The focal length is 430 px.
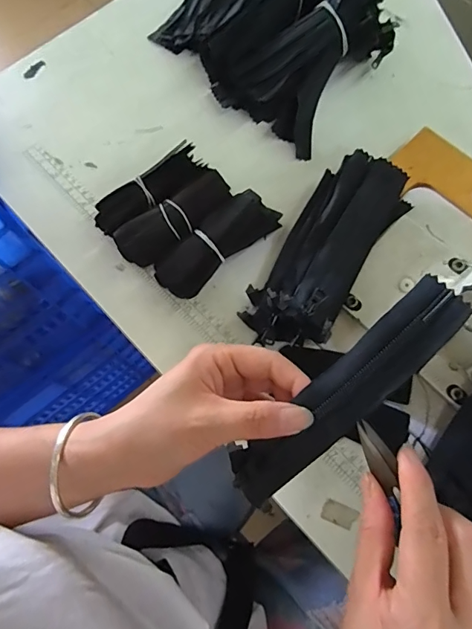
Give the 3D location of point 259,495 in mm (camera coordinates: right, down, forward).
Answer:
(15, 110, 259)

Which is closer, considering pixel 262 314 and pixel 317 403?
pixel 317 403

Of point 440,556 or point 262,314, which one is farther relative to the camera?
point 262,314

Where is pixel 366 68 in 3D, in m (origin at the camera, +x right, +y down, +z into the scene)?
(0.151, -0.280, 0.478)

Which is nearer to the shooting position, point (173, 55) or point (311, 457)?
point (311, 457)

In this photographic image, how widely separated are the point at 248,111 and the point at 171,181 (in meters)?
0.13

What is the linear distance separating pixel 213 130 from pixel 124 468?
0.37 m

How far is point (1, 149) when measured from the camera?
0.49 metres

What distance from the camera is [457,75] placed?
46.3 cm

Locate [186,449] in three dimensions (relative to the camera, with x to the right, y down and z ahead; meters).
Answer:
(-0.027, 0.076, 0.243)

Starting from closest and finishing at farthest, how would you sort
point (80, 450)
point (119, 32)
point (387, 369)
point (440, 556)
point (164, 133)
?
point (440, 556) < point (387, 369) < point (80, 450) < point (164, 133) < point (119, 32)

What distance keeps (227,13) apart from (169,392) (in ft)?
1.40

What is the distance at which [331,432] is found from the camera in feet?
0.79

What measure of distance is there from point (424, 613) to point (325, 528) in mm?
161

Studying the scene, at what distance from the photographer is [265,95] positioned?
1.414 ft

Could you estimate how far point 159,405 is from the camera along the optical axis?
252 millimetres

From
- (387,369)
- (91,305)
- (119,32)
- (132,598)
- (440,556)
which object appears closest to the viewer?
(440,556)

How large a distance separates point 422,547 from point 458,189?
325 mm

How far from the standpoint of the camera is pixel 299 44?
43.6cm

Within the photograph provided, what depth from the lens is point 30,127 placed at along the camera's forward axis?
0.50 m

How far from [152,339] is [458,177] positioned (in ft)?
1.06

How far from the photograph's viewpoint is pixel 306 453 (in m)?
0.25

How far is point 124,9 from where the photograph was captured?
547mm
